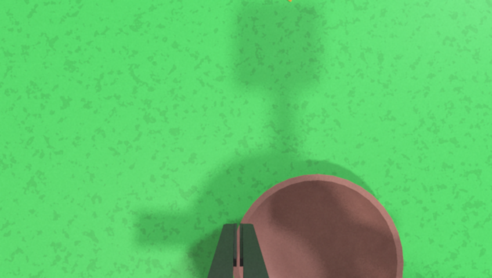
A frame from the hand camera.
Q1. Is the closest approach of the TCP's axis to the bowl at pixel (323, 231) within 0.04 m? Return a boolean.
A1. False

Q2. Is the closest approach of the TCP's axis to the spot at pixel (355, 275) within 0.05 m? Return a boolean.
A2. False

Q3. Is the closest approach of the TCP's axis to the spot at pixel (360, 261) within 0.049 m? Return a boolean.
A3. False

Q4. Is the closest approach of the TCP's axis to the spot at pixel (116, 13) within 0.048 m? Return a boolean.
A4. False

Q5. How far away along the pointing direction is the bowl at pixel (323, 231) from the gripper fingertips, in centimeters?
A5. 2.6 cm

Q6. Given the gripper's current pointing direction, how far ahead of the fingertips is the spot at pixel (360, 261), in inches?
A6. 0.6 in

